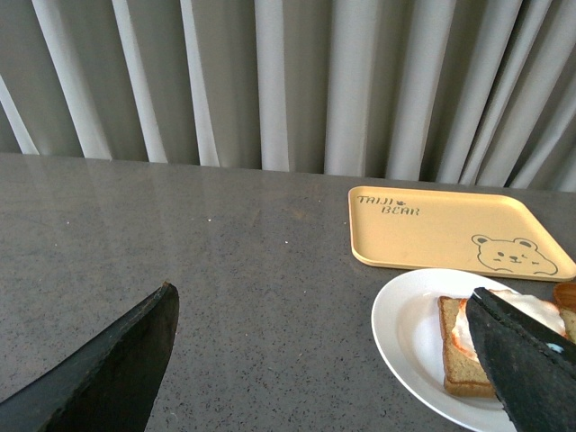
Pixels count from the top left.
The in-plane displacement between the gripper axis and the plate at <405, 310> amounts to 124 mm right and 219 mm down.
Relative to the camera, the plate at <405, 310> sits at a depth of 402 mm.
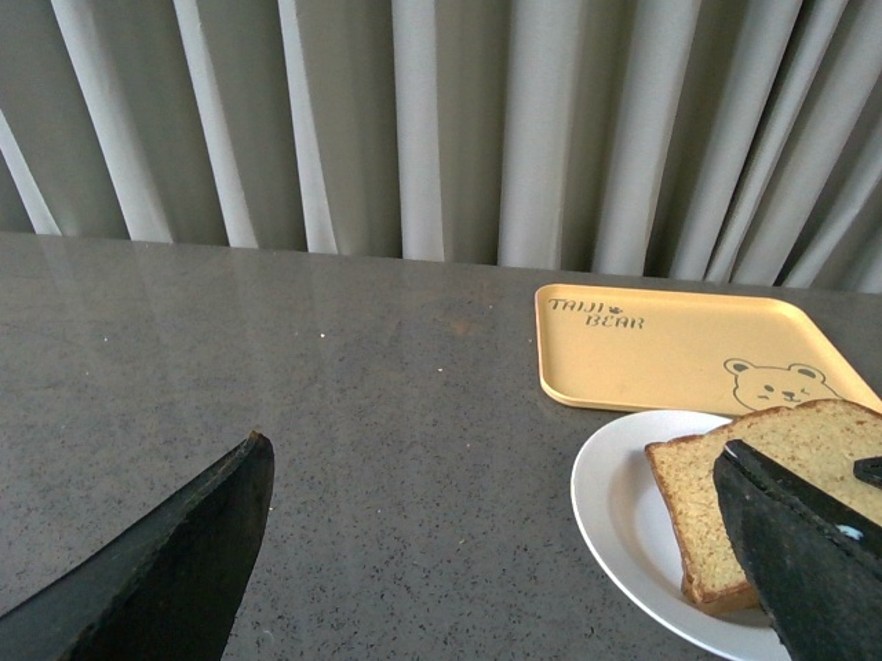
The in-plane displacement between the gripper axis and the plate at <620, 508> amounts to 117 mm right and 224 mm down.
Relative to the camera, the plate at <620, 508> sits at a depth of 380 mm.
